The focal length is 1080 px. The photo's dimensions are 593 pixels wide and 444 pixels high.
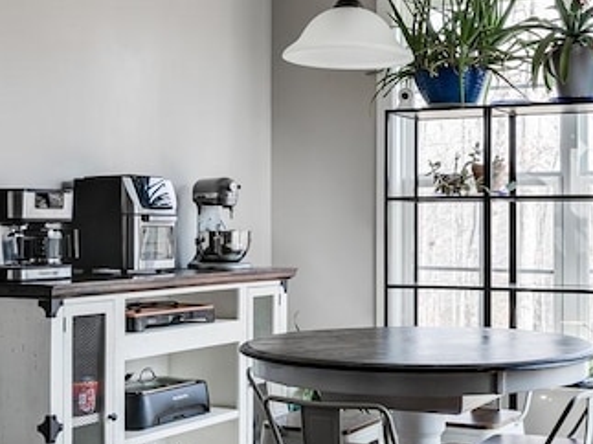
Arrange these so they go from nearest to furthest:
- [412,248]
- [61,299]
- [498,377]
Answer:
[498,377] → [61,299] → [412,248]

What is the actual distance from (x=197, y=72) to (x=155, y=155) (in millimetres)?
514

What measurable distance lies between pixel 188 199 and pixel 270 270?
0.54 metres

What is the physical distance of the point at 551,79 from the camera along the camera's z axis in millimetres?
4670

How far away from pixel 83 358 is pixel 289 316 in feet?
6.13

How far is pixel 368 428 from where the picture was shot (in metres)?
3.31

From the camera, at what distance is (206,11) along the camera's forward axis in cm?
515

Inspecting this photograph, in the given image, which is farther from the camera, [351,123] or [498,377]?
[351,123]

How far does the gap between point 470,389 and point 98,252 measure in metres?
1.93

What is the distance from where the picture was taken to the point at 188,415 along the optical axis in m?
4.36

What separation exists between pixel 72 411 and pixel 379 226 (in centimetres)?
202

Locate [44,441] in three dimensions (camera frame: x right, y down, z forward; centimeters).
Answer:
(-83, 72, 363)

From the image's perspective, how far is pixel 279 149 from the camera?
558 centimetres

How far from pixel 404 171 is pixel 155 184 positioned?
145cm

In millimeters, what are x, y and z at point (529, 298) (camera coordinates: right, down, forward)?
(1067, 349, 4891)

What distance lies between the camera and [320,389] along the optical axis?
113 inches

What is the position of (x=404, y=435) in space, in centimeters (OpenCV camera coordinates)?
(32, 63, 319)

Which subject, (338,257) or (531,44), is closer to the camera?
(531,44)

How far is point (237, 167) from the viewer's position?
537cm

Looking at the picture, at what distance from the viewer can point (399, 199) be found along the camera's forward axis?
4.89 metres

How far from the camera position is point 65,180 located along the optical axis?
4.32 m

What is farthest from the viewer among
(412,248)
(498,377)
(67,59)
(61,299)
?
(412,248)
